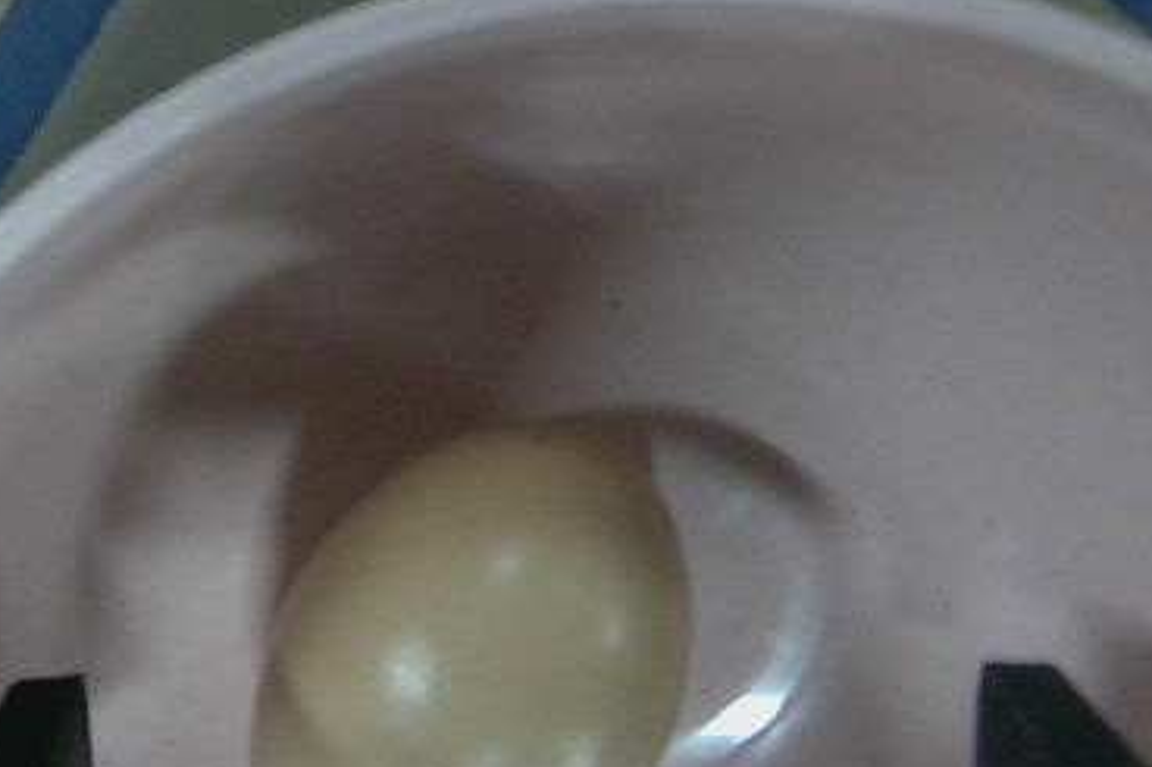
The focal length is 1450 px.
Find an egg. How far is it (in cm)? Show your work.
Position in the image: (468, 702)
Edge pixels: (264, 680), (684, 680)
Size in pixels = 684 - 264 = 420 px
Physical size: about 4.4 cm
Depth = focal length * physical size / size in pixels = 1450 * 4.4 / 420 = 15.2 cm
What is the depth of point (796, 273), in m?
0.160
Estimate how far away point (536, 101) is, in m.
0.143
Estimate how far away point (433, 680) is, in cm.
14.4
